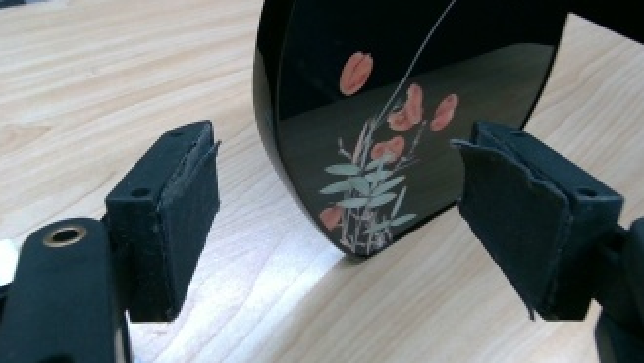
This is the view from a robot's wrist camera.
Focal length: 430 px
How much depth separates the point at (303,185) from the point at (213,28)?
(A) 48 mm
(B) 129 mm
(C) 79 mm
(D) 212 mm
Answer: (D)
Straight-line distance, the point at (242,307) to the point at (303,185)?
(A) 39 mm
(B) 77 mm
(C) 297 mm
(D) 152 mm
Answer: (B)
What is the depth value of the point at (242,307)?
(A) 209 mm
(B) 424 mm
Answer: (A)
Find the depth of the point at (148,175).
(A) 43 mm
(B) 24 mm
(C) 78 mm
Answer: (C)
How far off is the point at (163,326) from whoever took this picture?
(A) 297 mm
(B) 198 mm
Answer: (B)
Distance, the point at (213,28) to the point at (122,214)?
(A) 752 mm
(B) 77 mm
(C) 352 mm
(D) 165 mm
Answer: (C)
